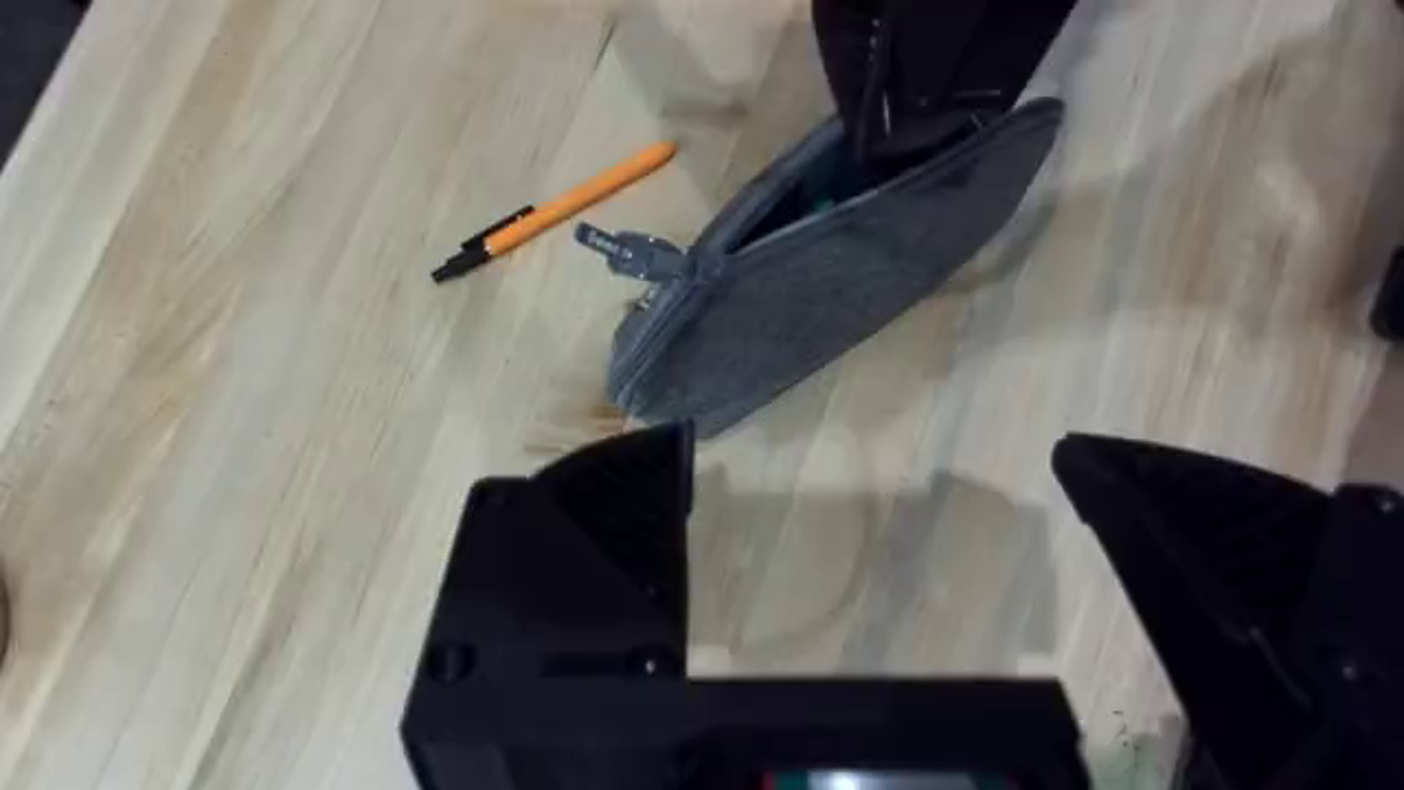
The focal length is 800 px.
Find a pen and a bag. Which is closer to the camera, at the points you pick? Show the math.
Pen: at (558, 207), depth ≈ 42.1 cm
Bag: at (845, 251), depth ≈ 33.3 cm
Comparison: 33.3 < 42.1
Closer: bag
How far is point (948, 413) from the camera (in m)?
0.390
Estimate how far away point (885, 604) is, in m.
0.377
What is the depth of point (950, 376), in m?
0.393
